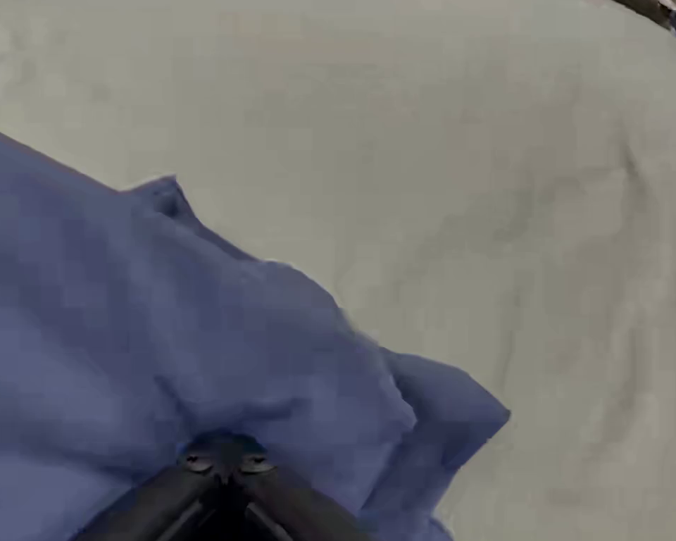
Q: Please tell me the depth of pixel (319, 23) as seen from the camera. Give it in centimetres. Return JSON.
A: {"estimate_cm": 28.1}
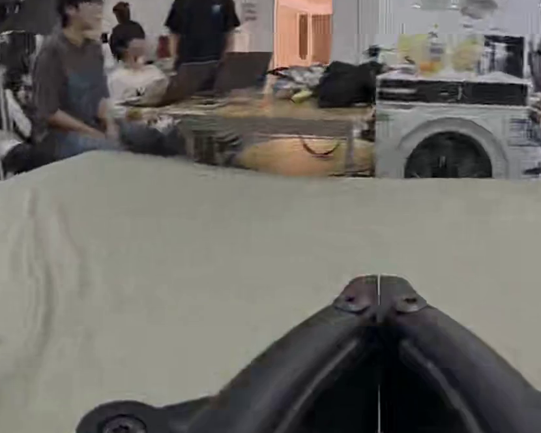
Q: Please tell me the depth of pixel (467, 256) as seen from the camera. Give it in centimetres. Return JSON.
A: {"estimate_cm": 61.0}
